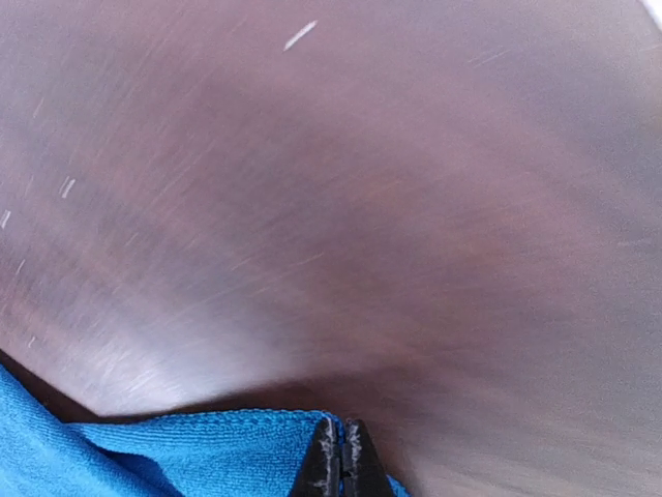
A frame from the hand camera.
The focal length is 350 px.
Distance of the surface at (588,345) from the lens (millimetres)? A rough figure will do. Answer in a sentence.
The z-distance from the camera to the surface at (588,345) is 112 mm.
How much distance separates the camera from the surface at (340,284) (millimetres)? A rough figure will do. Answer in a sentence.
As far as I can tell, the surface at (340,284) is 114 mm from the camera.
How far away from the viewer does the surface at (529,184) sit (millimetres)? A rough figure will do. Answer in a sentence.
The camera sees the surface at (529,184) at a depth of 117 mm.
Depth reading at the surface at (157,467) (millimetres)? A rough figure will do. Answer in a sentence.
The surface at (157,467) is at a depth of 104 mm.
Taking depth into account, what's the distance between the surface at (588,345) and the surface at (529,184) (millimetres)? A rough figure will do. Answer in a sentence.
The surface at (588,345) and the surface at (529,184) are 69 mm apart.
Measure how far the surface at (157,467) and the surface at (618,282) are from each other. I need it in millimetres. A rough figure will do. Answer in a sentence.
The 3D distance between the surface at (157,467) and the surface at (618,282) comes to 200 mm.
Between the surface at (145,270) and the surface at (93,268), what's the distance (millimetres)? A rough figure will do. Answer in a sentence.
The surface at (93,268) lies at a distance from the surface at (145,270) of about 26 mm.
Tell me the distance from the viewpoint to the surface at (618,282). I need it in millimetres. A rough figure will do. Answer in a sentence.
The estimated depth of the surface at (618,282) from the camera is 114 mm.
